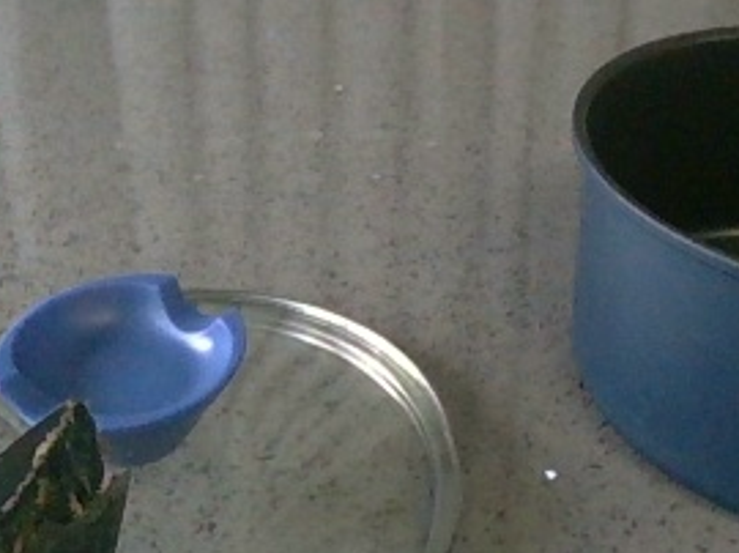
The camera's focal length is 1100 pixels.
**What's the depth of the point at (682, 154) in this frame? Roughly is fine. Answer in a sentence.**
The camera is separated from the point at (682, 154) by 386 mm.

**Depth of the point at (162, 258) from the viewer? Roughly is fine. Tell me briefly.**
The point at (162, 258) sits 412 mm from the camera.

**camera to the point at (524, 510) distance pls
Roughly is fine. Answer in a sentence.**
From the lens, the point at (524, 510) is about 304 mm away.

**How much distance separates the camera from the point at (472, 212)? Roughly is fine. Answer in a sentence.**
Along the camera's viewing axis, the point at (472, 212) is 437 mm out.

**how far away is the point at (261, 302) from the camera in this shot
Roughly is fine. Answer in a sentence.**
The camera's distance to the point at (261, 302) comes out to 370 mm.

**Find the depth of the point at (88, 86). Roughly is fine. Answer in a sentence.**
The distance from the camera to the point at (88, 86) is 547 mm.

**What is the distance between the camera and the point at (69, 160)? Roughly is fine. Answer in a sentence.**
The camera is separated from the point at (69, 160) by 481 mm.

